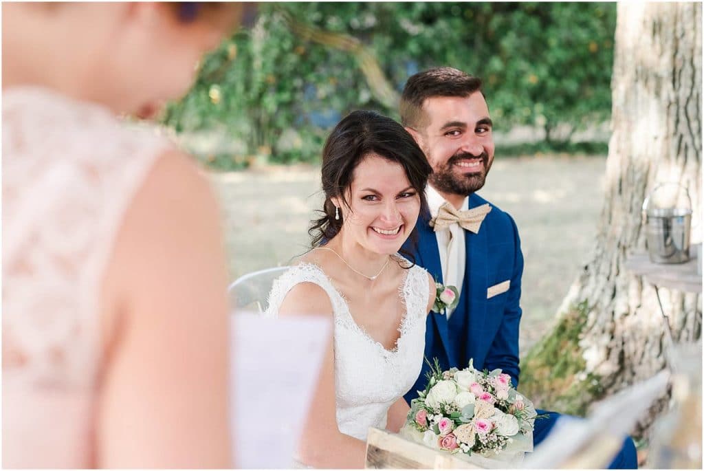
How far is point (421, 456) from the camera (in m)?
1.63
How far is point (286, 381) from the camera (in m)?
1.12
